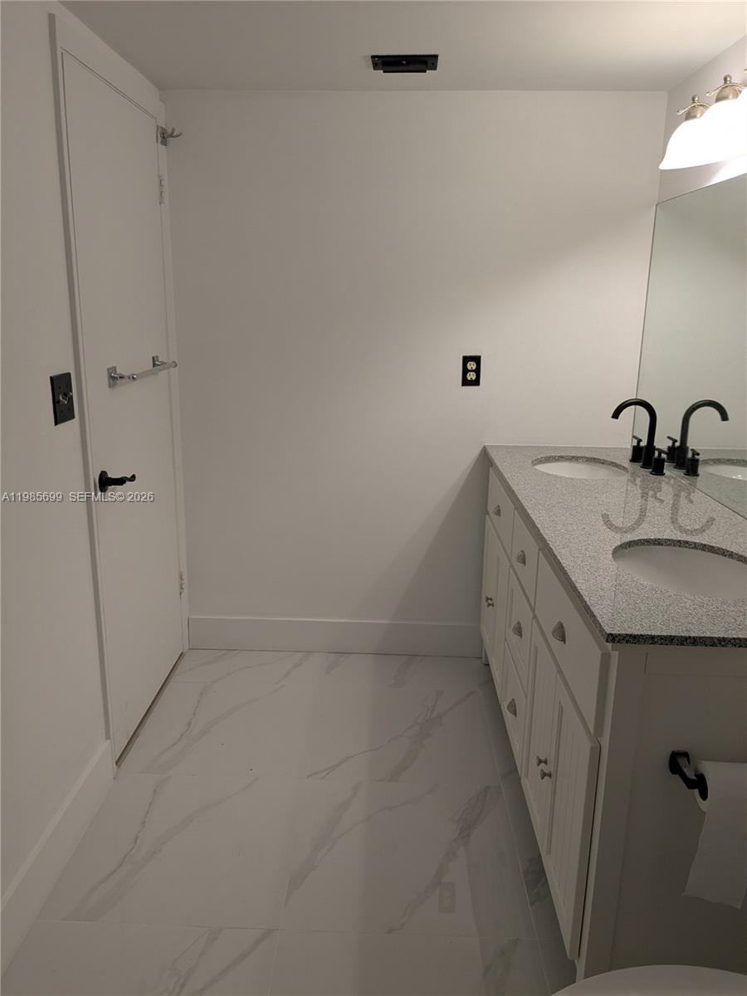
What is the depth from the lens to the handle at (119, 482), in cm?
234.4
